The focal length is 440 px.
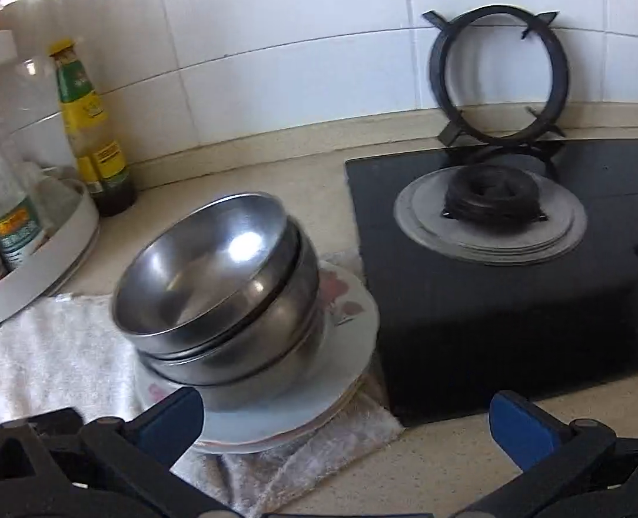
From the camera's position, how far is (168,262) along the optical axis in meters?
0.267

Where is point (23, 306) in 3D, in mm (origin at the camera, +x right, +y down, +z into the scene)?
(-354, 49, 436)

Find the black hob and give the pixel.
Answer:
(549,259)

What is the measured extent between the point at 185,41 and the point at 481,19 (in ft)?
1.376

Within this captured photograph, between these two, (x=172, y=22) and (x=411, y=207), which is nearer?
(x=411, y=207)

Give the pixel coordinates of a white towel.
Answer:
(55, 353)

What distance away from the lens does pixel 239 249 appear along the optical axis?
26.6 cm

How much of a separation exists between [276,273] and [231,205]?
3.06 inches

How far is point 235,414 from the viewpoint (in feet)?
0.809

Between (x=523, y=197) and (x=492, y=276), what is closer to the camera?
(x=492, y=276)

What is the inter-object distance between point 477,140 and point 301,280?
471 mm

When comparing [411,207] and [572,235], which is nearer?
[572,235]

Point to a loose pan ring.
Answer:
(499, 76)

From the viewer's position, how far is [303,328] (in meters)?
0.230

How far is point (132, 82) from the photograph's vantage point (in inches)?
22.55

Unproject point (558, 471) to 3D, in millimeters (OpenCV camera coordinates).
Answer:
(43, 38, 63)

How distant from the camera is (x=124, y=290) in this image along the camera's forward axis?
0.244m

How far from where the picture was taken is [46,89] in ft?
1.829

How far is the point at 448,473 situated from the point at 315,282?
0.459ft

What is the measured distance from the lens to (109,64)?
55.2cm
